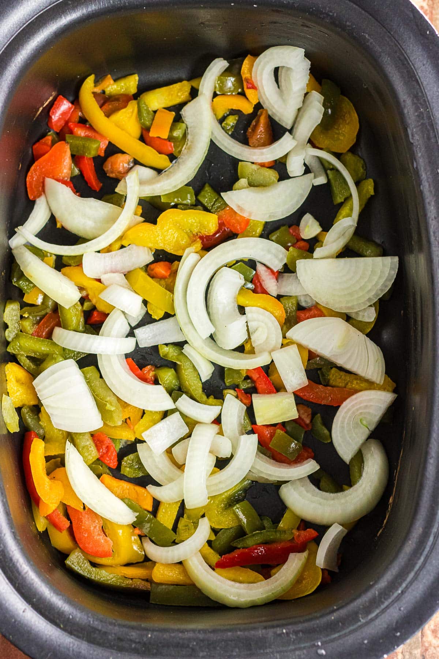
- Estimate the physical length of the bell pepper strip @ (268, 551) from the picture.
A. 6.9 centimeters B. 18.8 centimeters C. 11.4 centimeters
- A
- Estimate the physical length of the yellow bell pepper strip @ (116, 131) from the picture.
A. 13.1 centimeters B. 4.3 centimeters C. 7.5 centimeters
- C
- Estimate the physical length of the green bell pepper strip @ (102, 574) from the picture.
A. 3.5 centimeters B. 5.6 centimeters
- B
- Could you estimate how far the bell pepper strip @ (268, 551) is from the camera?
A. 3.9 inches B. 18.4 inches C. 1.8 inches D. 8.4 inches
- B
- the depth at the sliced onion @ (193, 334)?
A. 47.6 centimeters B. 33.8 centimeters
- A
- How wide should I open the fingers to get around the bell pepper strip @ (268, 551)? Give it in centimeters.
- 1.3 centimeters
